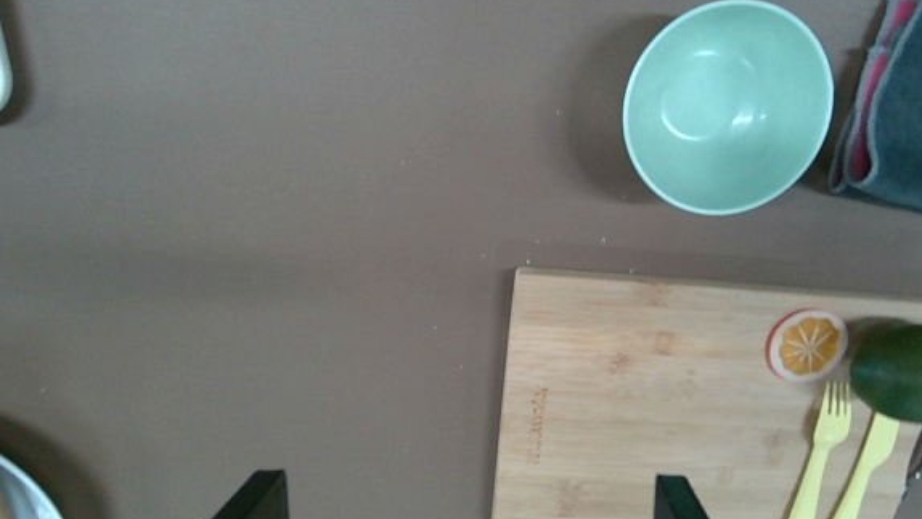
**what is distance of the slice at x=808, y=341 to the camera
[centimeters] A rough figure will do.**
44 centimeters.

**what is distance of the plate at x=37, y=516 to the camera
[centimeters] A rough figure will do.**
47 centimeters.

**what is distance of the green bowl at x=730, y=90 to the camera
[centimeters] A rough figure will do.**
38 centimeters.

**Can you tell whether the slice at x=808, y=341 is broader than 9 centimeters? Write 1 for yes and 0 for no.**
0

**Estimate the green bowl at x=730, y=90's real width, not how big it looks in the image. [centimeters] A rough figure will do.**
12 centimeters.

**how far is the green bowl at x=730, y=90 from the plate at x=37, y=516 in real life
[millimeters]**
583 millimeters.

